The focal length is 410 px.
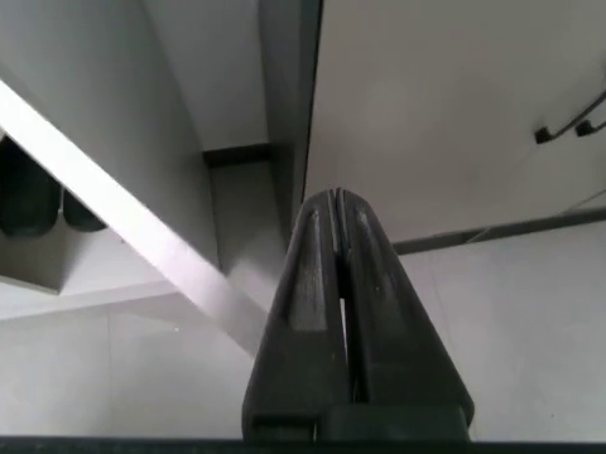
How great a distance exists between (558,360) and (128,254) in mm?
1001

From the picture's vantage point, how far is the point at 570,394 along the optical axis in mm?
961

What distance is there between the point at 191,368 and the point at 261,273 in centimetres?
26.2

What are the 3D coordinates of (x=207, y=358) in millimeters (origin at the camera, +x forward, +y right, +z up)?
(925, -214, -294)

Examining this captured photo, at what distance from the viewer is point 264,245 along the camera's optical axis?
100.0cm

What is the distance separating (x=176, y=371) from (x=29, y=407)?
31.2 centimetres

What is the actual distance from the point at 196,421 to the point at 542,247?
3.005 feet

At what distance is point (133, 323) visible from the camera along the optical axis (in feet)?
3.062

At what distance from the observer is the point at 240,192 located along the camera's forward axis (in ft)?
3.421

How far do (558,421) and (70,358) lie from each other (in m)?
1.114

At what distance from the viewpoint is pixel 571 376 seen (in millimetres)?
970

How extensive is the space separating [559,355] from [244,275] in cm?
77.4

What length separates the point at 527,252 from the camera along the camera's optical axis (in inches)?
40.27

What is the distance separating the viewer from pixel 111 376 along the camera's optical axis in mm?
906

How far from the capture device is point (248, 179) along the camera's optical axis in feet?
3.455

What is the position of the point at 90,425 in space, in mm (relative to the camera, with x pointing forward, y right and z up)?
(882, -455, -425)

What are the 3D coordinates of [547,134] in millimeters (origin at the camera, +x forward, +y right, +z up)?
(454, 270, 103)

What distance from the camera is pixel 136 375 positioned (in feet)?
2.989
